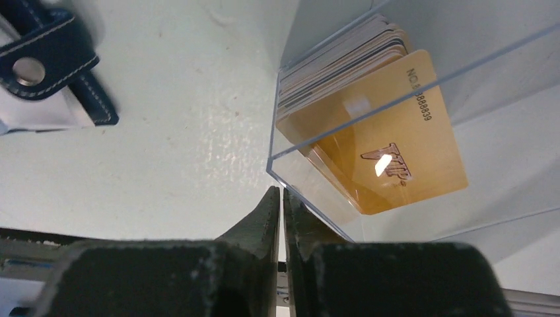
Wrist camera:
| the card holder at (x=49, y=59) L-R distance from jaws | 9.4cm to the left |
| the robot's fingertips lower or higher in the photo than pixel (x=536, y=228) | higher |
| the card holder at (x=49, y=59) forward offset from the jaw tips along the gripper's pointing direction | 2.2cm |
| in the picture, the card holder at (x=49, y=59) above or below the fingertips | above |
